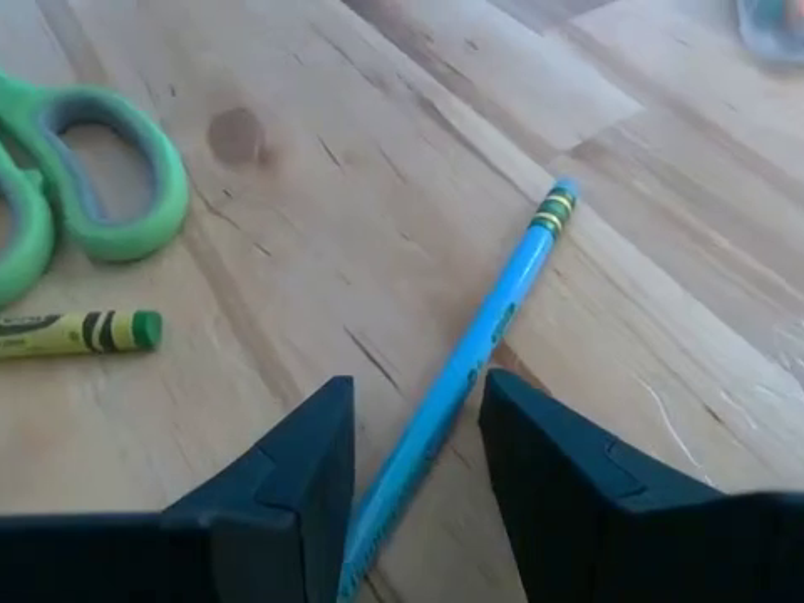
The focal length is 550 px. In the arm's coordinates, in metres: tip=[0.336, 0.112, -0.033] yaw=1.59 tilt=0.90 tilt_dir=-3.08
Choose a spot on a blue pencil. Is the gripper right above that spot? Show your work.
Blue pencil: pixel (466, 372)
Spot straight below the gripper: (421, 394)
Offset right in the picture ~ 0.007 m
Offset up in the picture ~ -0.003 m
Picture right, in the arm's axes = (cos(yaw), sin(yaw)) = (cos(1.59), sin(1.59)) = (-0.019, 1.000)
Picture up, in the arm's axes = (-sin(yaw), cos(yaw)) = (-1.000, -0.019)
Move = offset right * picture right + offset up * picture up = 0.007 * (-0.019, 1.000) + (-0.003) * (-1.000, -0.019) = (0.003, 0.007) m
Goal = tip + move = (0.336, 0.112) + (0.003, 0.007) = (0.339, 0.119) m
Length of the move = sqrt(0.003**2 + 0.007**2) = 0.008 m
Lined up (within 0.02 m)? 0.008 < 0.02, so yes
